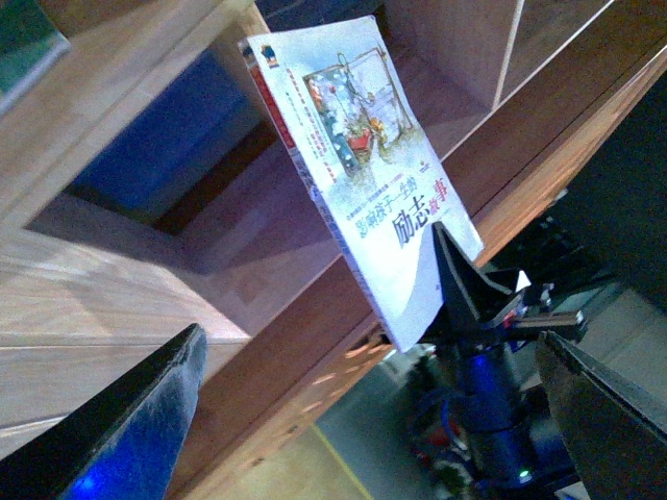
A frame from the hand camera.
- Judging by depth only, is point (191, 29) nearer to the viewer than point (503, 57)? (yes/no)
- yes
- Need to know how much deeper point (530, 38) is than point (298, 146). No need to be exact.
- It's 581 mm deeper.
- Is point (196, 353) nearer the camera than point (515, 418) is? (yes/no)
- yes
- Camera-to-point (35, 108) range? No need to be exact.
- About 262 mm from the camera.
